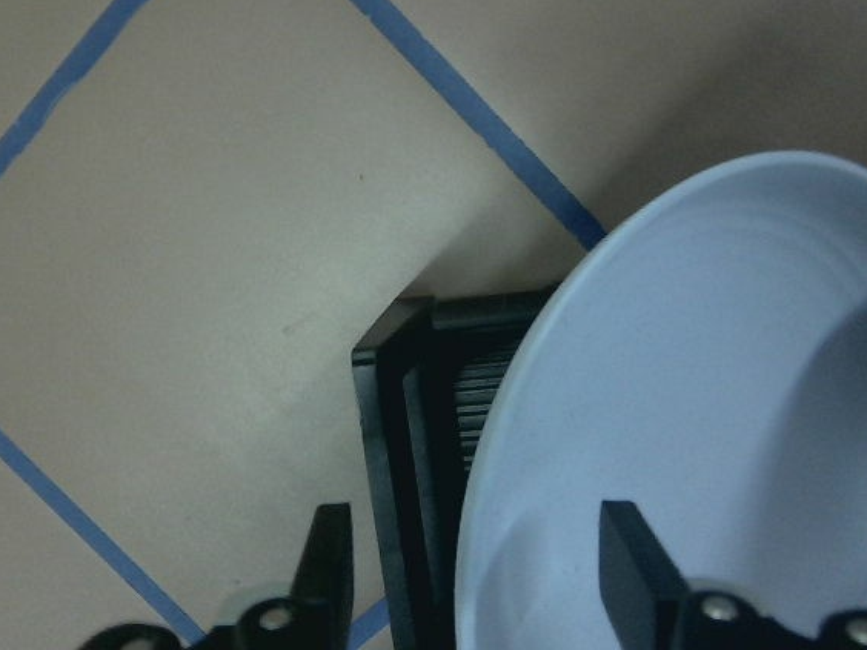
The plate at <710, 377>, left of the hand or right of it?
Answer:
Right
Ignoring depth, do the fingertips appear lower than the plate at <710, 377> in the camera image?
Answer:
Yes
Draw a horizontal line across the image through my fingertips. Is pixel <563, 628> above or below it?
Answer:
Below
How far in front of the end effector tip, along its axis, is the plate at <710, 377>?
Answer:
Around 0.059 m
